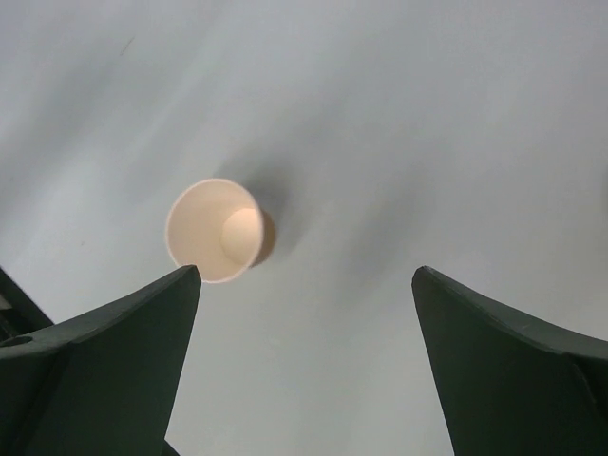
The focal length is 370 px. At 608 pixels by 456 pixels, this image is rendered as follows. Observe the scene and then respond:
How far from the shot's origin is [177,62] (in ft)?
1.443

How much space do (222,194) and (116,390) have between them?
0.268 metres

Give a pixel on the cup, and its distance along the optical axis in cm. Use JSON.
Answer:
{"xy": [217, 230], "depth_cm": 38.2}

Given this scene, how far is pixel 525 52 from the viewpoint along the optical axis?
1.199ft

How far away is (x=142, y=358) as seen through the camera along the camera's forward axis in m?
0.099

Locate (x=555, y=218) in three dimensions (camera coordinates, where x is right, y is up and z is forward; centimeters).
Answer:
(23.3, 1.2, 34.7)

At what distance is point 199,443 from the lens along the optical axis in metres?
0.395

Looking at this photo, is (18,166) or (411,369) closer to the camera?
(411,369)

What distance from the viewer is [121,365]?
89 millimetres

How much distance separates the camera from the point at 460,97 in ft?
1.227

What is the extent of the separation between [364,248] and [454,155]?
130 mm

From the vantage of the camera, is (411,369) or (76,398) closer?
(76,398)

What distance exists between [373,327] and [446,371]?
0.262 metres

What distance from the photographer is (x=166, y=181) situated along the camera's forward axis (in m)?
0.428

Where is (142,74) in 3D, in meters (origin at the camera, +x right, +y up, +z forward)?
(-0.202, 0.190, 0.448)

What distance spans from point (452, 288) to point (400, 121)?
30.4cm

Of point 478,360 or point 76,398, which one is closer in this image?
point 76,398

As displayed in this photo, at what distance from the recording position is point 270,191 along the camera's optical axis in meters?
0.403
